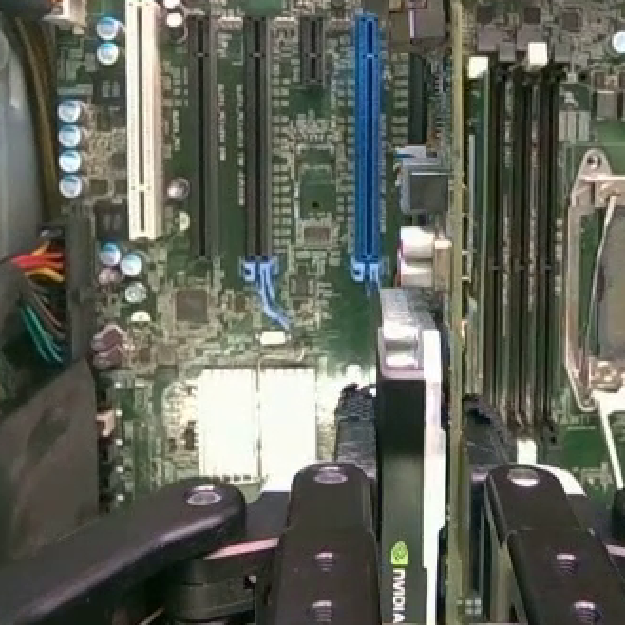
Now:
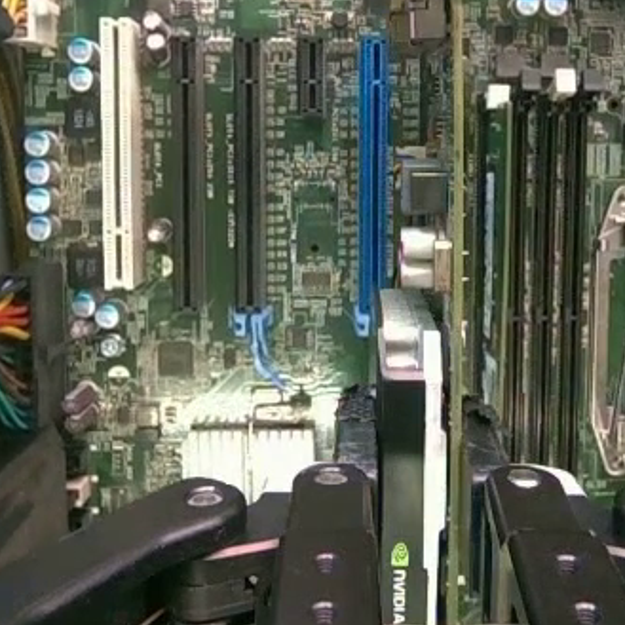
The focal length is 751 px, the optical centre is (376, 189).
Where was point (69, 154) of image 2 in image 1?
[97, 121]
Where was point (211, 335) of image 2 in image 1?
[223, 283]
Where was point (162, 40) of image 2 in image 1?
[180, 19]
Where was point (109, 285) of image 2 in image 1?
[133, 236]
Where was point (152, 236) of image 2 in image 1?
[171, 193]
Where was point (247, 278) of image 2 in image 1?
[256, 231]
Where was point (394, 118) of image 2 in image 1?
[386, 89]
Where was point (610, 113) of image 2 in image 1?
[580, 84]
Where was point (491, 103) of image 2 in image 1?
[471, 73]
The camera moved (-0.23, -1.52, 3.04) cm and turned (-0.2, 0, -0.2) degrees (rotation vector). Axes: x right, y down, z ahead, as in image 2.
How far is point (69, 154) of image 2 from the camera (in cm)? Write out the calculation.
Match in image 1: (97, 121)
Lens distortion: small
Corrected for the turn = (97, 121) rotated by (0.2, 0, 0.2) degrees = (97, 117)
Parallax in y = 117 - 154 = -37 px
Pixels from centre = 117 - 189 = -72 px
Depth = (focal length × move down - pixels from centre × move ahead) / parallax = (751 × (-1.52) - (-72) × 3.04) / (-37) = (-1141.52 - (-218.88)) / (-37) = -922.64 / (-37) = 24.9 cm
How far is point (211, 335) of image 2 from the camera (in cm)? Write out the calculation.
Match in image 1: (223, 283)
Lens distortion: small
Corrected for the turn = (223, 283) rotated by (0.2, 0, 0.2) degrees = (223, 280)
Parallax in y = 280 - 335 = -55 px
Pixels from centre = 280 - 189 = 91 px
Depth = (focal length × move down - pixels from centre × move ahead) / parallax = (751 × (-1.52) - 91 × 3.04) / (-55) = (-1141.52 - 276.64) / (-55) = -1418.16 / (-55) = 25.8 cm
